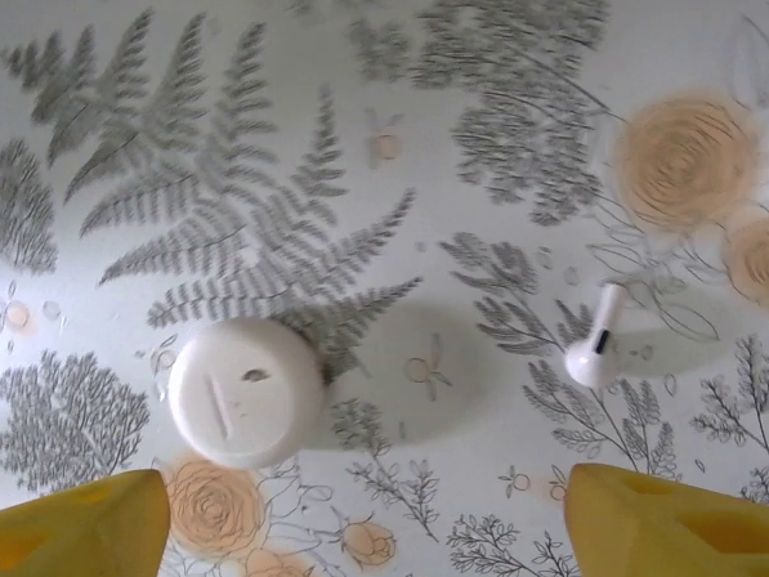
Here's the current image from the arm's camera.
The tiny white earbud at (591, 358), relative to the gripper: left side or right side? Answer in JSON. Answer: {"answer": "right"}
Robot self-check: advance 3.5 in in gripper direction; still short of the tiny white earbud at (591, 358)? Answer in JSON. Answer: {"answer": false}
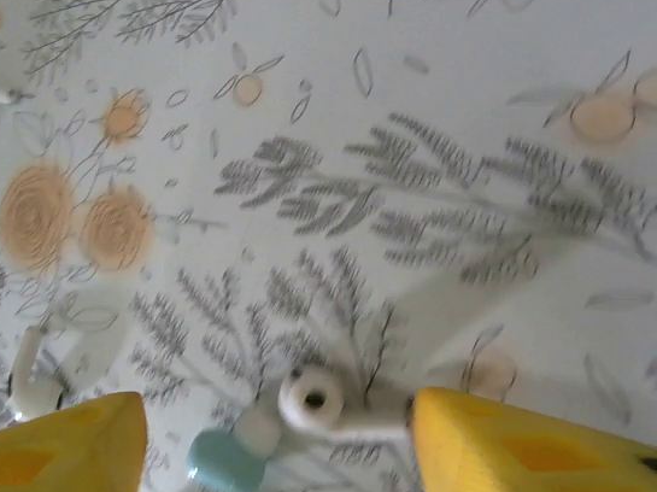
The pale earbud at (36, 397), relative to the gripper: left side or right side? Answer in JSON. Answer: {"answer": "left"}
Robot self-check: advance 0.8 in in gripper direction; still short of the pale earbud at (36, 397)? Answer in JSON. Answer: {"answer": true}
